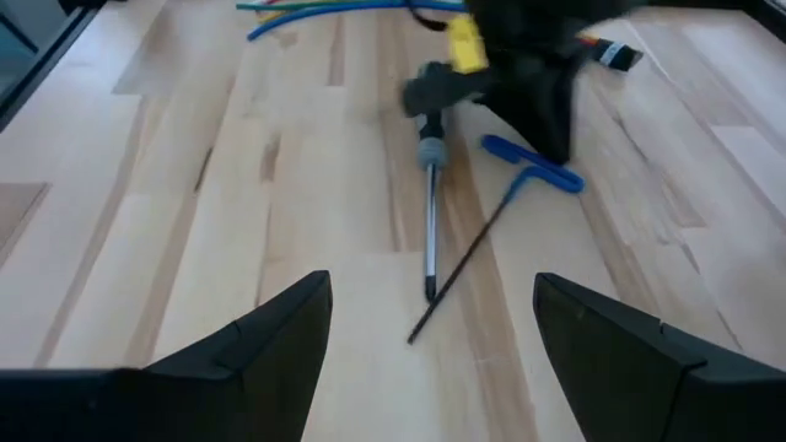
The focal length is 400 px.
Q1. From the camera's view, if a tape measure were pulled out from the blue T-handle hex key near (528,166) to reach the gripper, which way would it extend, left or right? Answer in JSON.
A1. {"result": "left"}

Q2. Which side of centre would the blue T-handle hex key near (528,166) appear on in a copy of this photo wrongly mirrored left-to-right once, left or right? Answer in JSON.
A2. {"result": "left"}

